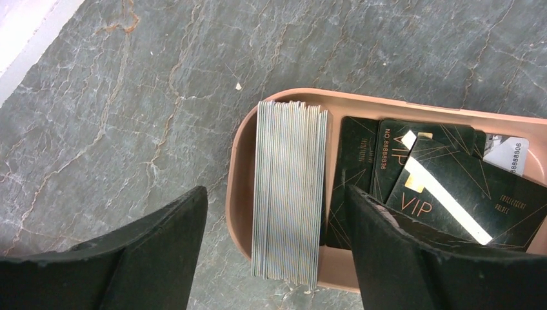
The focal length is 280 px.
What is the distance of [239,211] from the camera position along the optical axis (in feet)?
0.515

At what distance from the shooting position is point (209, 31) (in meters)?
0.187

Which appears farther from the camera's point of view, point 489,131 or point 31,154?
point 31,154

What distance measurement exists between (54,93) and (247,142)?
162 mm

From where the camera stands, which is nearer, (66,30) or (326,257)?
(326,257)

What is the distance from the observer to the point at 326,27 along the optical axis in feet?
0.581

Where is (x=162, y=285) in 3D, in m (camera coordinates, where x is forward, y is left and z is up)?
(0.089, 0.037, -0.042)

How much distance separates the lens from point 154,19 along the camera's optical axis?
7.52 inches

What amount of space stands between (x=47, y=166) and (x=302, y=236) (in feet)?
0.677

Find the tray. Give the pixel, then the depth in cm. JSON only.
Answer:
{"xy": [239, 161], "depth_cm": 15.1}

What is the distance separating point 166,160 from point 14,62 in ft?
0.452

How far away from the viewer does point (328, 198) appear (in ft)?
0.594

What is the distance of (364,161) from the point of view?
175 mm

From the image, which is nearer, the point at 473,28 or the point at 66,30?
the point at 473,28

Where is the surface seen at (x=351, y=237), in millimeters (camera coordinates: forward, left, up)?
(131, -34, -38)

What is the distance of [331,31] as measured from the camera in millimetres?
177

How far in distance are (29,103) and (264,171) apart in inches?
7.96

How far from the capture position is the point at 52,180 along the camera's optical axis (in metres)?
0.211
